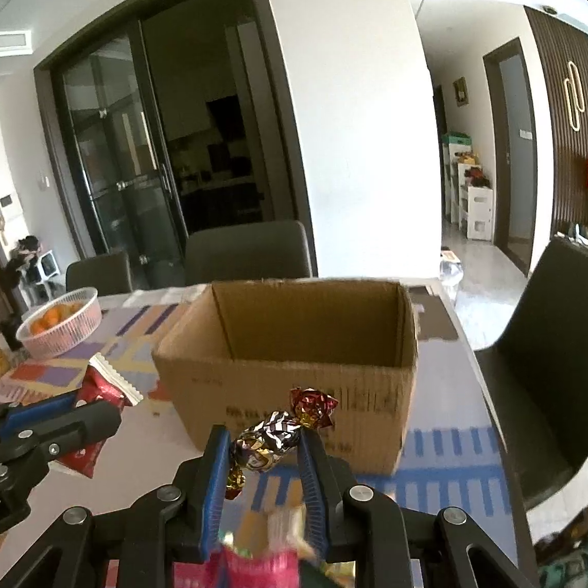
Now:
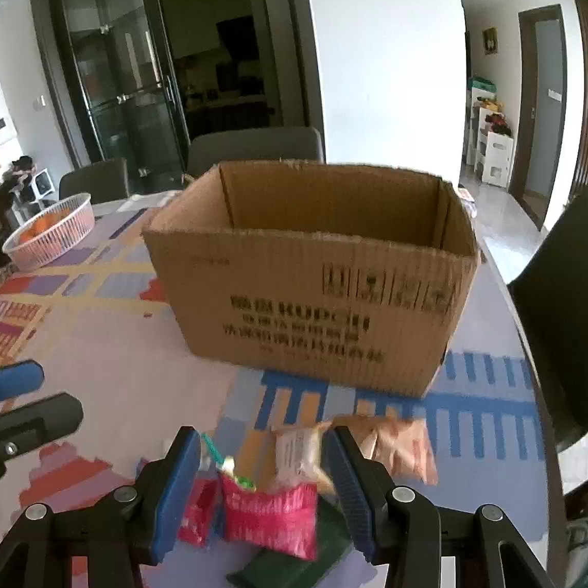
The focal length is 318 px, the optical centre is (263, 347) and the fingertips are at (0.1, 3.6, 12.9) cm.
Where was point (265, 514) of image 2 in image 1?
[257, 574]
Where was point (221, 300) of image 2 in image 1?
[218, 410]
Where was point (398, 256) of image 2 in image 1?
[348, 376]
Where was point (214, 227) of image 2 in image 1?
[209, 358]
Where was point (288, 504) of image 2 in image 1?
[275, 565]
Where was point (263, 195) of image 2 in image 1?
[250, 310]
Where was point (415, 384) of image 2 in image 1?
[383, 466]
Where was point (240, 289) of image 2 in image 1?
[232, 402]
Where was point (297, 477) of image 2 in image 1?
[284, 546]
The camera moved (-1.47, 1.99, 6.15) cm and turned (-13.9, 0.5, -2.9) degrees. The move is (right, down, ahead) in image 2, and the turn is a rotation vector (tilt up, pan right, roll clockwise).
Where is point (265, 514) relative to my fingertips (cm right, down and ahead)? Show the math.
Match in image 1: (257, 574)
Lens distortion: too large to triangulate
Depth ~ 17.0 cm
Right of the camera ~ 0.1 cm
Down from the camera ~ 9.9 cm
From the fingertips = (right, down, depth) - fingertips = (0.1, 9.9, 17.0) - (0.1, 3.6, 12.9) = (0.0, 6.3, 4.1) cm
Would closing now pinch that exact spot? no
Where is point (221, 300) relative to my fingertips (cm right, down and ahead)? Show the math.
Match in image 1: (218, 410)
Lens distortion: small
Corrected for the turn = (218, 410) rotated by (13.9, -0.5, 2.9) degrees = (215, 330)
Disparity in y = 330 - 300 = 30 px
Pixels from centre = 330 - 347 = -17 px
Depth = (focal length * move down - pixels from centre * move ahead) / disparity = (318 * 1.99 - (-17) * 6.15) / 30 = (632.82 - (-104.55)) / 30 = 737.37 / 30 = 24.6 cm
Right of the camera = (x - centre x) * depth / focal length = (221 - 263) * 24.6 / 318 = -3.2 cm
Down from the camera = (y - centre y) * depth / focal length = (300 - 347) * 24.6 / 318 = -3.6 cm
From the fingertips = (right, down, depth) - fingertips = (-3.2, -3.6, 24.6) - (0.1, 3.6, 12.9) = (-3.3, -7.2, 11.7) cm
Would closing now pinch that exact spot? no
